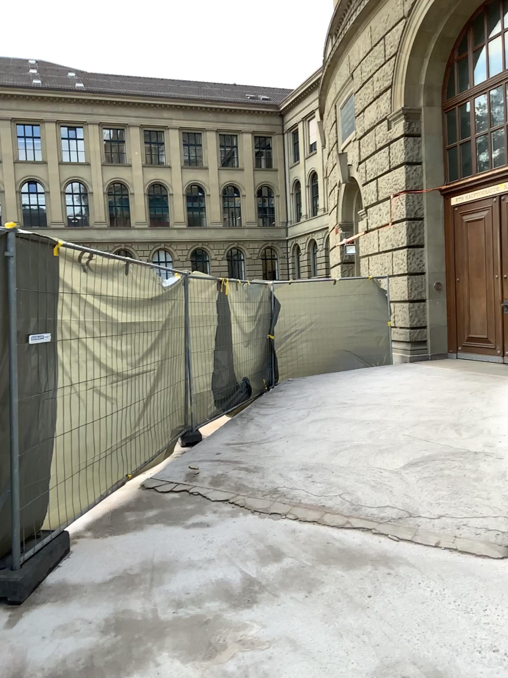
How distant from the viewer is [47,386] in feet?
10.9

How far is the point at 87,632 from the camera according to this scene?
266 centimetres

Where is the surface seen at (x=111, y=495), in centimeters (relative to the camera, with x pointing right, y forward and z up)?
(-119, 465, -130)

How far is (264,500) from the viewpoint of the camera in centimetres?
435

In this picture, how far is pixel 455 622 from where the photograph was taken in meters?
2.67

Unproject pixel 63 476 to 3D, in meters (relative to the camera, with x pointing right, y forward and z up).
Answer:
(-1.25, 3.68, -0.91)

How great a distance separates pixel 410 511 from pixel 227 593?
5.29ft

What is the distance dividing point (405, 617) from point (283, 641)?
0.62 m

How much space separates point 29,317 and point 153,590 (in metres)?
1.65

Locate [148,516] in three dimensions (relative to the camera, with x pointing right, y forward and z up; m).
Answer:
(-0.79, 4.15, -1.32)

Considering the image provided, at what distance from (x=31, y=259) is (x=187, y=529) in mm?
2056

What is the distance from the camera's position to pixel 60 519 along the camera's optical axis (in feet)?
11.9

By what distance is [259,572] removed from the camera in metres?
3.24

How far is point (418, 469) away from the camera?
4.82 m

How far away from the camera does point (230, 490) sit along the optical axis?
181 inches

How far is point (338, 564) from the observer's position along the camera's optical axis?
3.33 meters
